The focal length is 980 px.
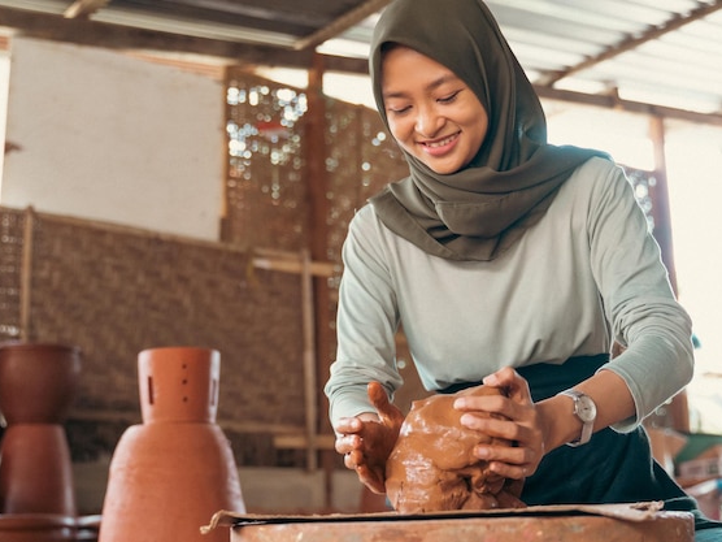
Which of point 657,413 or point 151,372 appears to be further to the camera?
point 657,413

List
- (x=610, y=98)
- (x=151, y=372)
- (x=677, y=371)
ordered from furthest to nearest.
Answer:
(x=610, y=98)
(x=151, y=372)
(x=677, y=371)

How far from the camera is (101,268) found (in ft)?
16.6

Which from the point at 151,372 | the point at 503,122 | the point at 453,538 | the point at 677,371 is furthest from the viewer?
the point at 151,372

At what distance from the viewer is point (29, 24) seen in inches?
202

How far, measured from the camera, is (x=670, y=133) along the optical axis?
7358mm

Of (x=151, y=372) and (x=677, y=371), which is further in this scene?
(x=151, y=372)

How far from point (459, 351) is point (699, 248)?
7030 mm

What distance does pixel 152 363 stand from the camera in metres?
2.89

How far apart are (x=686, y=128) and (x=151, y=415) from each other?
550 centimetres

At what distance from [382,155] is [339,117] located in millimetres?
352

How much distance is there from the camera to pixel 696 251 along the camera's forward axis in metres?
8.28

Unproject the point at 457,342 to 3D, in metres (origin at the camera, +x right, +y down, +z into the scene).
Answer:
(0.18, 0.13, 1.83)

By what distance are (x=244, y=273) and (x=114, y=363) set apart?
908 mm

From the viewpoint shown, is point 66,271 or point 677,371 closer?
point 677,371

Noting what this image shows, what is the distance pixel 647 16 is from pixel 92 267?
3.41m

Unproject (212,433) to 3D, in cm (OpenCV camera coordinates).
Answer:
(-44, 48, 292)

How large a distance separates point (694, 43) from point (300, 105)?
8.01 ft

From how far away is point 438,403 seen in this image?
1460mm

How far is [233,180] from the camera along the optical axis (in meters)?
5.56

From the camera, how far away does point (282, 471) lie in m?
5.47

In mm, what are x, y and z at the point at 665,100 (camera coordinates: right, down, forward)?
(2216, -1238, 7063)

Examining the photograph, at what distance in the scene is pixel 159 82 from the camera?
17.7 ft
